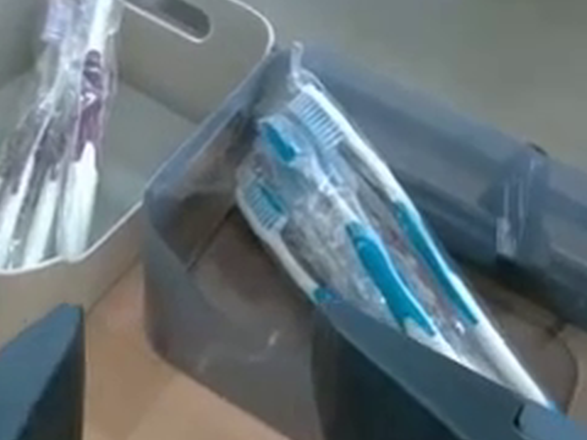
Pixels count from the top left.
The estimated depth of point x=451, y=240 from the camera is 40.5 cm.
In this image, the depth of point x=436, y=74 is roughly 199.9 cm.
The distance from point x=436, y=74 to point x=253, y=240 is 168.9 cm.
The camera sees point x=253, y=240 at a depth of 38.6 cm.
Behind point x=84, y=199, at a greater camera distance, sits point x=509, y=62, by 177.1 cm.
